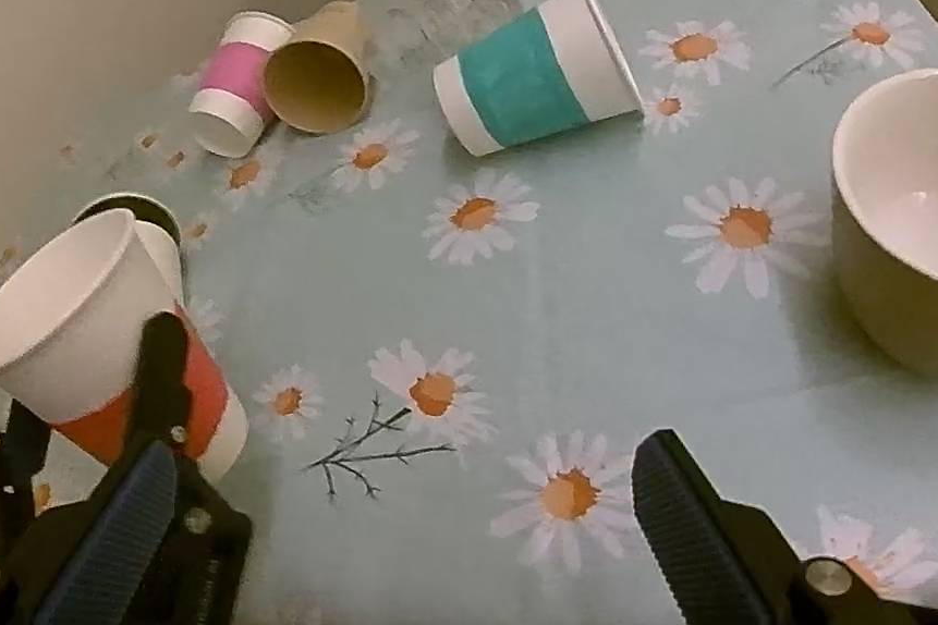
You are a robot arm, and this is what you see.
Operator: Is the teal-banded cup at (533, 85) under 12 centimetres across? Write 1 for yes and 0 for no.
Robot: 1
Operator: Toward the teal-banded cup at (533, 85): does the brown cup at (320, 80) go closer to the camera or farther from the camera?
Robot: closer
Operator: In terms of distance from the camera, is the pink-banded cup at (239, 80) closer or farther than the teal-banded cup at (533, 85)?
Robot: farther
